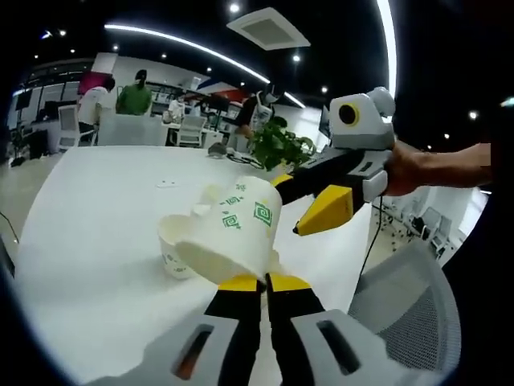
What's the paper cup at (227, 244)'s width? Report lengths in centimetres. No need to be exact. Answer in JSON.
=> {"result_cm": 5}
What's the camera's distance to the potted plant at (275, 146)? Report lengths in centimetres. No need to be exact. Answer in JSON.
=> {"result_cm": 82}
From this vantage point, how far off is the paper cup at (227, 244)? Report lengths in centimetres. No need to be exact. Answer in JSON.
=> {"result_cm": 9}
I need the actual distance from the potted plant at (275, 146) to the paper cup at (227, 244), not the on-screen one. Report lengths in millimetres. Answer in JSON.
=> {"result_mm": 774}
